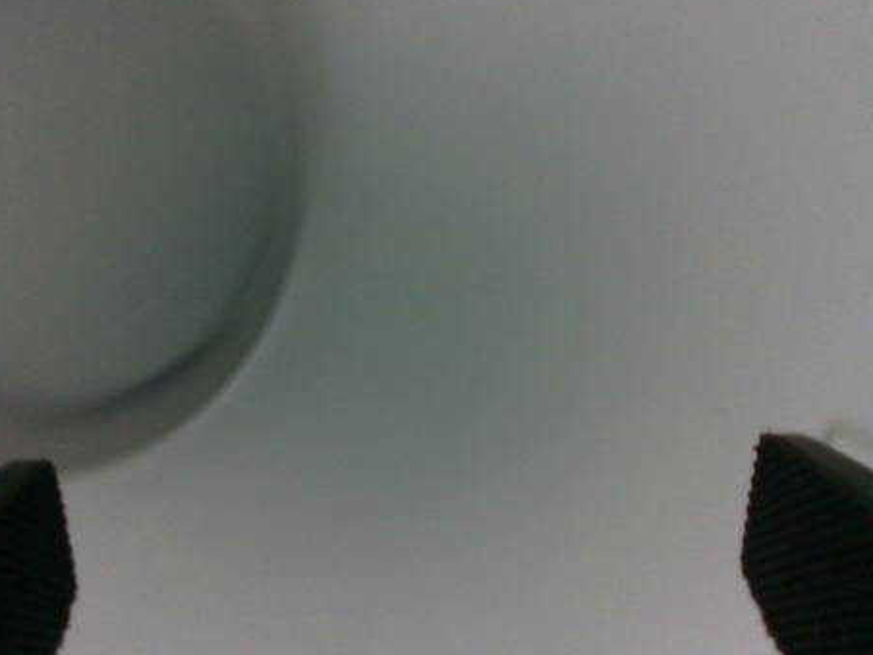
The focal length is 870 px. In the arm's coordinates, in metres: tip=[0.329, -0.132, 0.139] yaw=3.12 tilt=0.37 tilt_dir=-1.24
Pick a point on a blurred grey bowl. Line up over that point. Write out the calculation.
Blurred grey bowl: at (14, 211)
Going straight down, the gripper lands at: (464, 411)
Error right in the picture ≈ -0.152 m
Error up in the picture ≈ 0.065 m
Picture right, in the arm's axes = (cos(yaw), sin(yaw)) = (cos(3.12), sin(3.12)) = (-1.000, 0.022)
Picture up, in the arm's axes = (-sin(yaw), cos(yaw)) = (-0.022, -1.000)
Move = error right * picture right + error up * picture up = -0.152 * (-1.000, 0.022) + 0.065 * (-0.022, -1.000) = (0.151, -0.068) m
Target = tip + move = (0.329, -0.132) + (0.151, -0.068) = (0.480, -0.200) m
Length of the move = sqrt(0.151^2 + (-0.068)^2) = 0.166 m
Lined up to begin with (within 0.02 m)? 0.166 >= 0.02, so no
